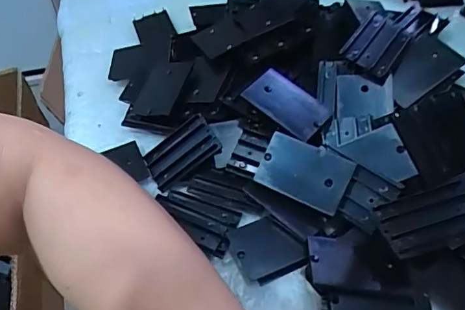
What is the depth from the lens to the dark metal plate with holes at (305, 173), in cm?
30.2
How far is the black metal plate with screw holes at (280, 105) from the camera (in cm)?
32.2
